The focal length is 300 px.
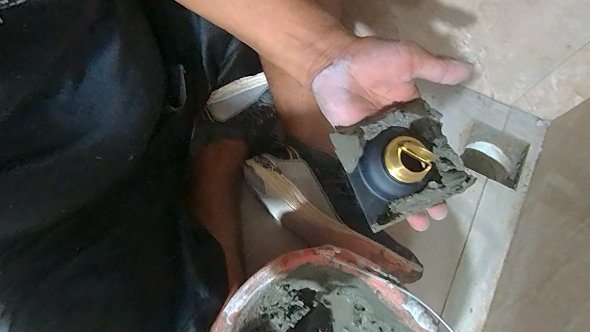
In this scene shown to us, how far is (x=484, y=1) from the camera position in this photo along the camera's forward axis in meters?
0.43

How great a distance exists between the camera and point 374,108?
0.945 ft

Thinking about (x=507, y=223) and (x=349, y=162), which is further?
(x=507, y=223)

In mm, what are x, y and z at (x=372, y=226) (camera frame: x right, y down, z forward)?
(69, 54, 264)

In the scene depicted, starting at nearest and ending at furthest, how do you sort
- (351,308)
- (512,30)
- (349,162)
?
(349,162) → (351,308) → (512,30)

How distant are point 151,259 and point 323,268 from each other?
0.618 ft

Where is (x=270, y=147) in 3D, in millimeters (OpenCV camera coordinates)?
(-40, -29, 480)

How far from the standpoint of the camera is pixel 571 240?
14.45 inches

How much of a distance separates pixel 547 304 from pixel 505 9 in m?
0.40

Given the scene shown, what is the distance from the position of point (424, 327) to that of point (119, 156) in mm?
349

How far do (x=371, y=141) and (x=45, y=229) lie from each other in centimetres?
32.1

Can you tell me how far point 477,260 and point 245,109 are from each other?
17.10 inches

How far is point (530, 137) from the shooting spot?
0.53m

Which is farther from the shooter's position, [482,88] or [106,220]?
[482,88]

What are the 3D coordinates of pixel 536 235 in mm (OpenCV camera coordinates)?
(350, 100, 428)

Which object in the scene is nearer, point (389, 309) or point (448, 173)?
point (448, 173)

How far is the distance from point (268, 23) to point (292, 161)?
7.89 inches

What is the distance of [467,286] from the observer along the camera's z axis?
44.5 centimetres

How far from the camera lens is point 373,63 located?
27.1 centimetres

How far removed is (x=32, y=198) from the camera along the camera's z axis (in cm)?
26.2

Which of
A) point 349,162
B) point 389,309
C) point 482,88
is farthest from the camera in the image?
point 482,88

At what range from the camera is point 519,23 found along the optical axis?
0.43 metres

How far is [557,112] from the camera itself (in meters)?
0.52
